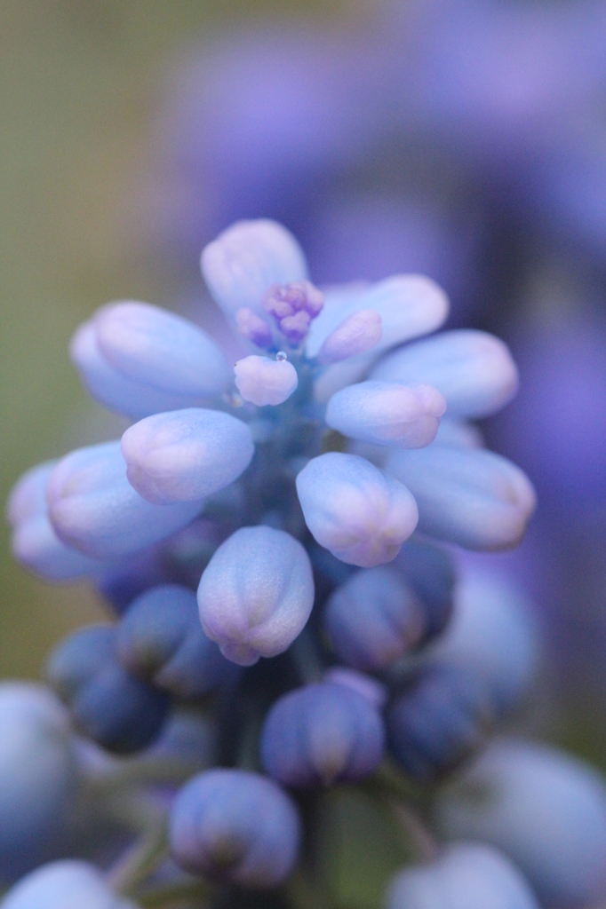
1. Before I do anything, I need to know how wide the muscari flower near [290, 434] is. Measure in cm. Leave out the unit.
1.7
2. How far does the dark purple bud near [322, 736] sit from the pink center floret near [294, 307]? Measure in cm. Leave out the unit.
1.4
